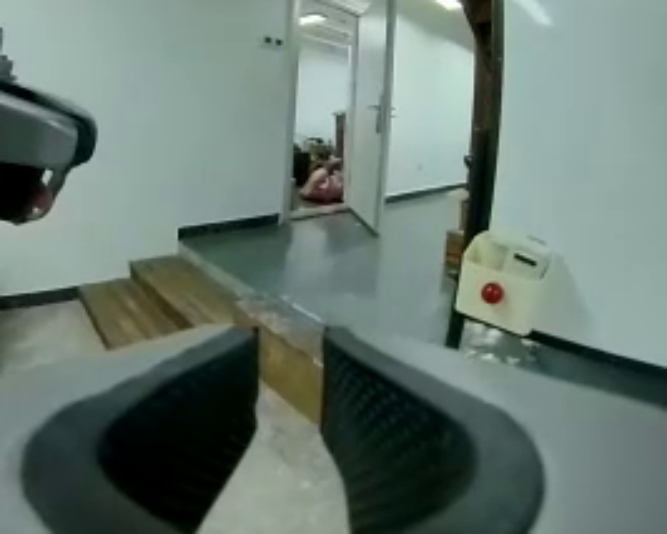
- What distance is point (309, 475) from the camera at? In feet, please.
- It's about 4.3 ft away.
- Roughly how far is the eraser @ (502, 277) from point (194, 114) in the actual scene? In feet, please.
- Roughly 7.5 ft in a straight line.
- depth check: point (317, 28) vs the eraser @ (502, 277), which is farther
- Point (317, 28), I'd say.
- whether point (359, 144) is farther from the viewer than point (414, 201)
(yes/no)
- No
